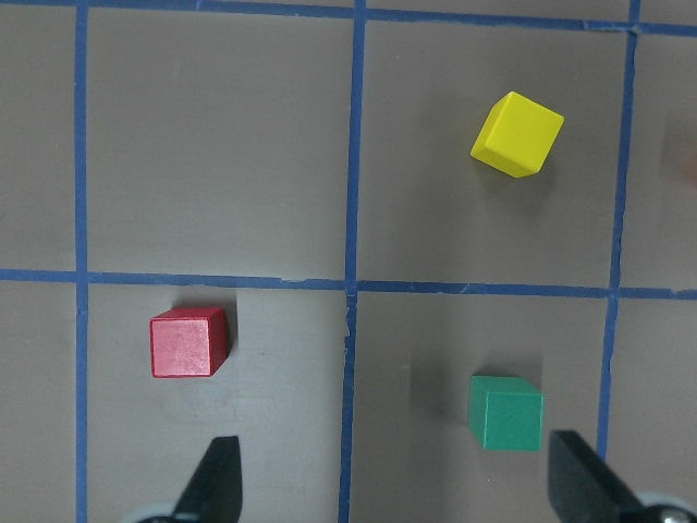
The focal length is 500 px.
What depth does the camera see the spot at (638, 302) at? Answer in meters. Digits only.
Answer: 0.466
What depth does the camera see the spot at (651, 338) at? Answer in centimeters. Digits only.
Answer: 46.8
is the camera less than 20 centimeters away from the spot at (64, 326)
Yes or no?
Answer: no
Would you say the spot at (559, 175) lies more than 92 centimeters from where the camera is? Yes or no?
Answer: no
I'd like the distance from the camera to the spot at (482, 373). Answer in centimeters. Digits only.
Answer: 46.6
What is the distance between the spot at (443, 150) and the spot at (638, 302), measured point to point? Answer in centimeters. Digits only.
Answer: 22.8
